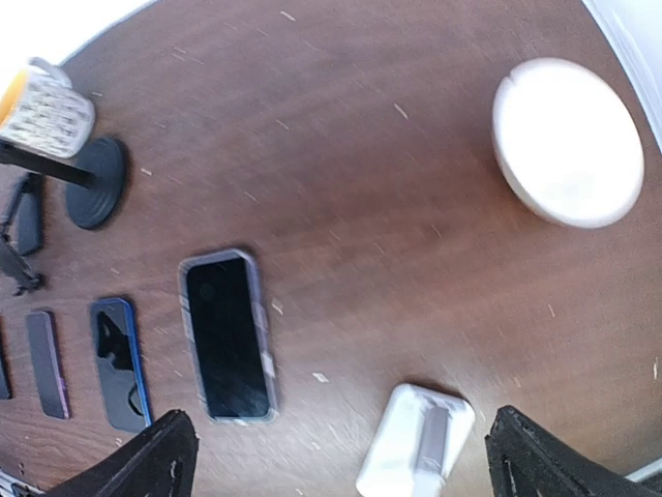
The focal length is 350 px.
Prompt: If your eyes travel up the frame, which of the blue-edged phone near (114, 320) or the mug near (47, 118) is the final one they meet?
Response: the mug

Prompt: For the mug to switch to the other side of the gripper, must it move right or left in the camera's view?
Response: right

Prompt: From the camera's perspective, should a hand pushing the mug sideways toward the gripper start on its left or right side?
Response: left

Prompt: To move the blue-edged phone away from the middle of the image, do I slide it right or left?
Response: left

